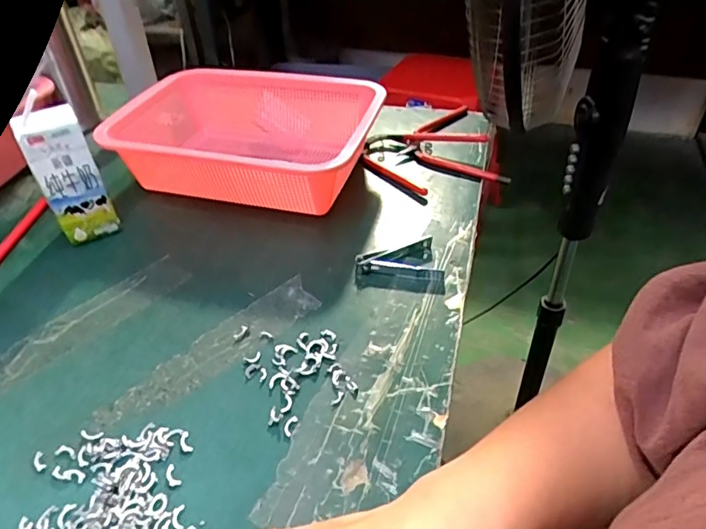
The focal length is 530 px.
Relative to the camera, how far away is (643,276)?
159.3 cm

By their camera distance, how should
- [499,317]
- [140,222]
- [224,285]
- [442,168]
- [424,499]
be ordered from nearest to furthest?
[424,499]
[224,285]
[140,222]
[442,168]
[499,317]

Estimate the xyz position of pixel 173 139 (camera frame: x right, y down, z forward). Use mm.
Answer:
(-219, -152, 641)

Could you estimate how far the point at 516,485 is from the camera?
25.3cm

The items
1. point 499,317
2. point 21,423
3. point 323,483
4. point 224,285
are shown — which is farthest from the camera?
point 499,317

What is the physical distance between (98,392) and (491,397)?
37.72 inches

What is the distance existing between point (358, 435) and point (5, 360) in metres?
0.277

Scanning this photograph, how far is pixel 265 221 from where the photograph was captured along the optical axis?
522mm

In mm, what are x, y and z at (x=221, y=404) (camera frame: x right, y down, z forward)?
(-91, 96, 365)

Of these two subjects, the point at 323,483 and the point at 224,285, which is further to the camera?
the point at 224,285

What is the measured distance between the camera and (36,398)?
37.4cm

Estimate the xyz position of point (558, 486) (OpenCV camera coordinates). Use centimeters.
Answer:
(10.0, 10.8, 25.7)

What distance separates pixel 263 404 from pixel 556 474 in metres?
0.191

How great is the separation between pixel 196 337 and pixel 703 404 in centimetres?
32.9

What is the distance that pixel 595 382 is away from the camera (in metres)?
0.304

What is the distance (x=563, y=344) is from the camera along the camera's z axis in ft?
4.337

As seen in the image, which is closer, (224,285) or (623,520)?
(623,520)

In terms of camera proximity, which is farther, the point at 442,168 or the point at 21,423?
the point at 442,168

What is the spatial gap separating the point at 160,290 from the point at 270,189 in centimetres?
13.5

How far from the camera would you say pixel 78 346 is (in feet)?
1.347

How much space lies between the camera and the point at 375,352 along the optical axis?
39.2cm

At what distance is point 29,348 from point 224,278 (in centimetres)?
15.7

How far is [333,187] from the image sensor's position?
1.595 ft
